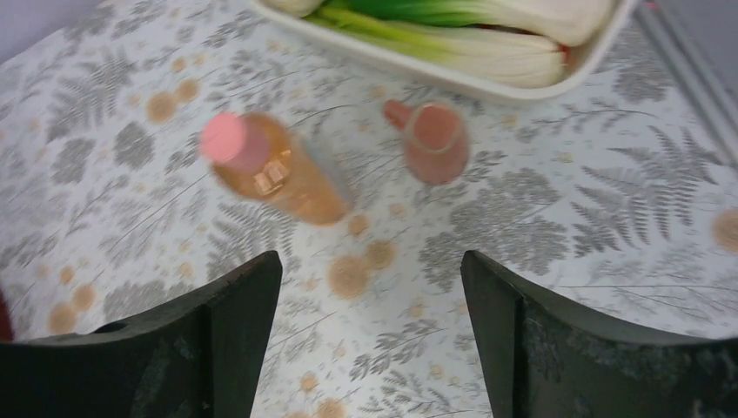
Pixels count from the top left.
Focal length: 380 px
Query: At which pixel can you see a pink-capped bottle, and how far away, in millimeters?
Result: (271,170), 242 mm
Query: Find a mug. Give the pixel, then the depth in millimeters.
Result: (433,141), 308 mm
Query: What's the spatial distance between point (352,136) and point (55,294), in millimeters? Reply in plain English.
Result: Roughly 421 mm in a straight line.
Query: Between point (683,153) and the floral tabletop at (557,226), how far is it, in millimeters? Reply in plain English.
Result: Around 134 mm.
